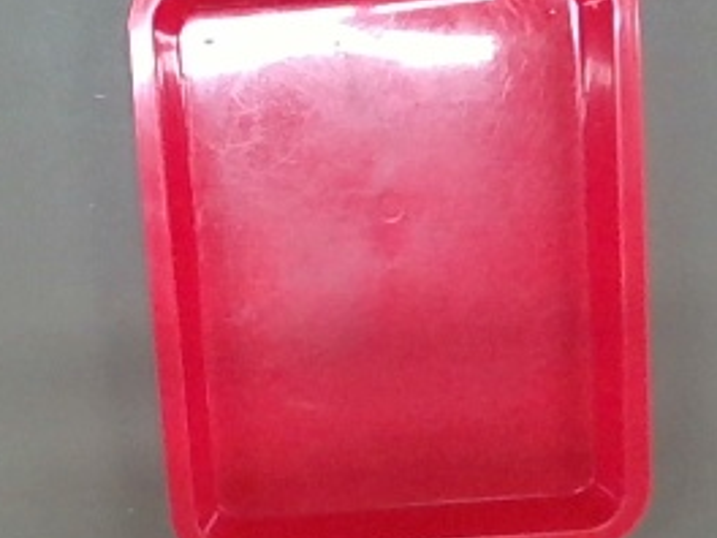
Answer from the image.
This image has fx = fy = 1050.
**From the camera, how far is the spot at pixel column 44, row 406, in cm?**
roughly 58.8 centimetres

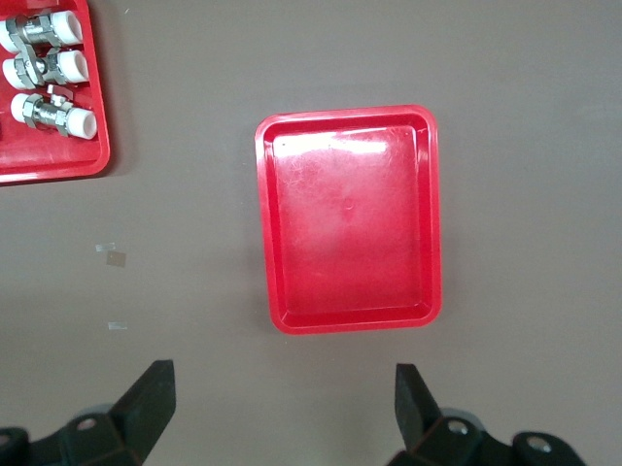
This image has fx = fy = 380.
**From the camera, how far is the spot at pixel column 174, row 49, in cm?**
roughly 55.4 centimetres

